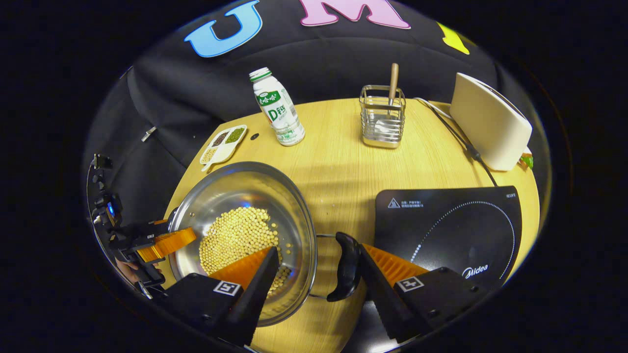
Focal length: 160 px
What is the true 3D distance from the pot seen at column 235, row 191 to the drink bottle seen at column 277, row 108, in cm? 18.3 cm.
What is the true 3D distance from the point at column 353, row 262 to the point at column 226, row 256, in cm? 20.1 cm.
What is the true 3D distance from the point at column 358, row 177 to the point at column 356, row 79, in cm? 44.6 cm.
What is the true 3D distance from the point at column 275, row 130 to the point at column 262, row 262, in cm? 28.1 cm.
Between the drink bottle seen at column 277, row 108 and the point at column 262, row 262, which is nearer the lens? The point at column 262, row 262.
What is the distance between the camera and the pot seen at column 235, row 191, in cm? 23.9 cm.
